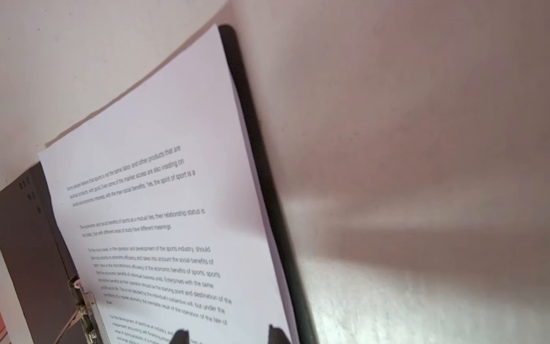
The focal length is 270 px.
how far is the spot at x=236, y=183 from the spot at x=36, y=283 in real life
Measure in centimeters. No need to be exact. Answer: 35cm.
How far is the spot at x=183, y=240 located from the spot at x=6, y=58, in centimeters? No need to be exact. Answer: 24cm.
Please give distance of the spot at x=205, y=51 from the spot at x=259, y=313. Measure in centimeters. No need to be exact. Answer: 12cm.
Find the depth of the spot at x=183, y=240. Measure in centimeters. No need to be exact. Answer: 15cm.
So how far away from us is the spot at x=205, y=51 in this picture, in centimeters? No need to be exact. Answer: 12cm.
